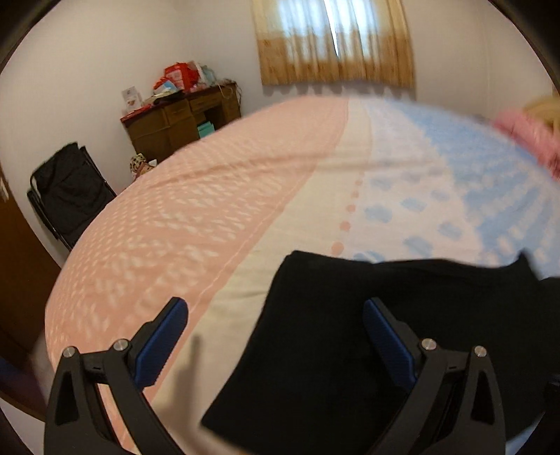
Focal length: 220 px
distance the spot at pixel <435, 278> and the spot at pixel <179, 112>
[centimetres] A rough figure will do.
179
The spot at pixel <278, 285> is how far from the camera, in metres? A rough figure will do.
0.11
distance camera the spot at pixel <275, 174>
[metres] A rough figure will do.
0.27
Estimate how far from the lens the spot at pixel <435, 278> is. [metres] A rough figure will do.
0.11
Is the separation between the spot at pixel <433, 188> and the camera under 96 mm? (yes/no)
No.
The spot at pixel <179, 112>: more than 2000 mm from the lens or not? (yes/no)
No.
